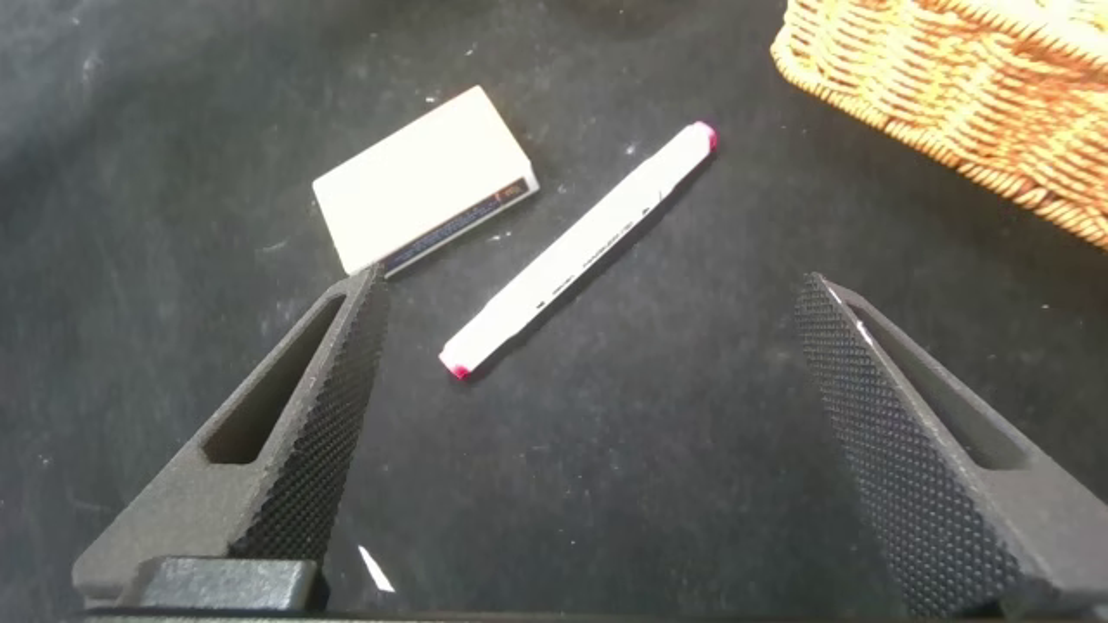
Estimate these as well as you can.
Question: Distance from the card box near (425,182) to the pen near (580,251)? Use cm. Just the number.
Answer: 8.3

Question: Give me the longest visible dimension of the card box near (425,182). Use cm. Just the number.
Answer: 9.4

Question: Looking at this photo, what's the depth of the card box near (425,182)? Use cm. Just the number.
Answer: 25.9

